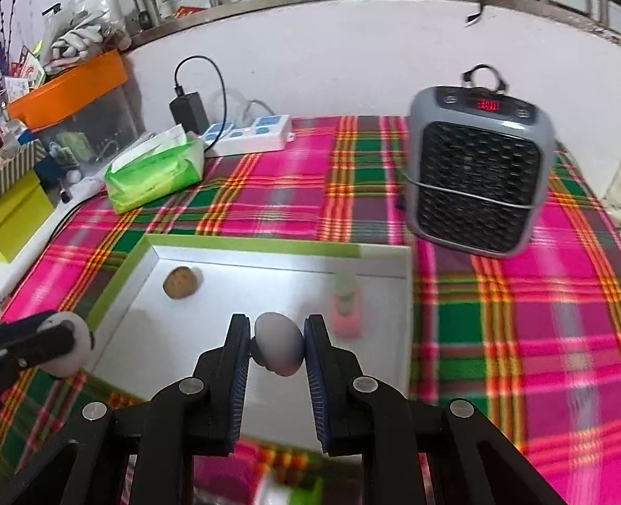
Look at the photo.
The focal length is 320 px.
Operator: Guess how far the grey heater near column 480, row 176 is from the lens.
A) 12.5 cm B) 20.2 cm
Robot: B)
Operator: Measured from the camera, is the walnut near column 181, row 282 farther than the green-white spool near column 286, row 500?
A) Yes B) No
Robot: A)
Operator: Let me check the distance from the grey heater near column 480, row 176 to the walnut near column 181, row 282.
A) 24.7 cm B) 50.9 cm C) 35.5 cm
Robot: A)
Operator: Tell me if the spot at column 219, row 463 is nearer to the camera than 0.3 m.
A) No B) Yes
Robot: B)
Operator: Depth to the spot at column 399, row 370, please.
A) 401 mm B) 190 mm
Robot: B)
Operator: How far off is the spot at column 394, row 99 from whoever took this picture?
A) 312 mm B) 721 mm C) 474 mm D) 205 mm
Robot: C)
